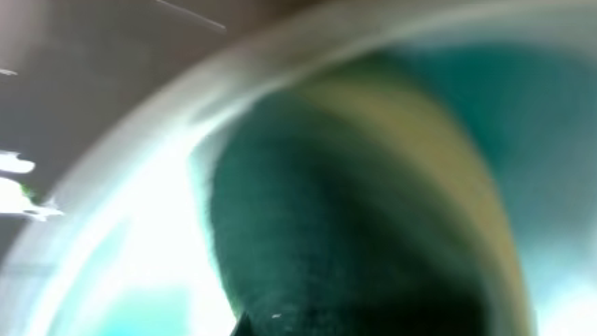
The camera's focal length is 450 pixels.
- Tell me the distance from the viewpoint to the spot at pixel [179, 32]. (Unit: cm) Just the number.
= 7.5
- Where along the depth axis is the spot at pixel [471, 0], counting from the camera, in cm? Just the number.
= 8.4
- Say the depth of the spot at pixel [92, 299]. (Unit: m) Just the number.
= 0.096
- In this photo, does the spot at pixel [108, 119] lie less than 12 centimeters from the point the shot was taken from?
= Yes
